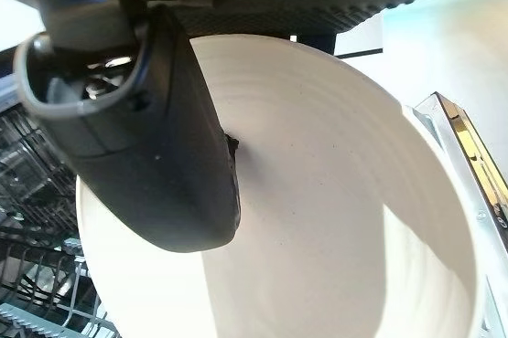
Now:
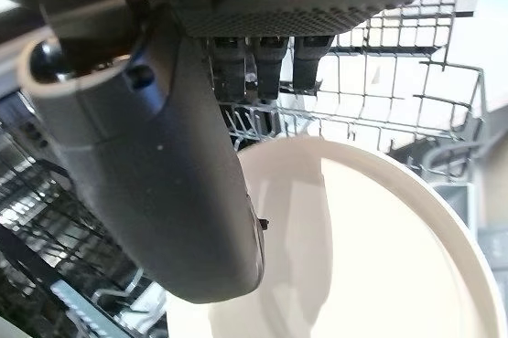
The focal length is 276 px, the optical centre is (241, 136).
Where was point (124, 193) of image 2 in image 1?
on the gripper
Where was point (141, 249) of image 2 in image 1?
on the gripper
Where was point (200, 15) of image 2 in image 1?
on the gripper
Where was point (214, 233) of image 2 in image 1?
on the gripper
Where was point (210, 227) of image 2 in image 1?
on the gripper
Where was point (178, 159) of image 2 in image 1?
on the gripper
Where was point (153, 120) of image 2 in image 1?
on the gripper
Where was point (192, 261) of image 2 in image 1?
on the gripper
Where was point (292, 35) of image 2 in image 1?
on the gripper
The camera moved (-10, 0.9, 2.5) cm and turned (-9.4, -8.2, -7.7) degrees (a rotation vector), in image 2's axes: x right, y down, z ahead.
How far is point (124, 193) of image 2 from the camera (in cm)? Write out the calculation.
Same point in image 1: it moves with the camera, so can't triangulate
Depth by eye ≈ 6.3 cm
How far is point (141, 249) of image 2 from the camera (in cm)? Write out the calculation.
Same point in image 1: it moves with the camera, so can't triangulate
Depth by eye ≈ 7.4 cm
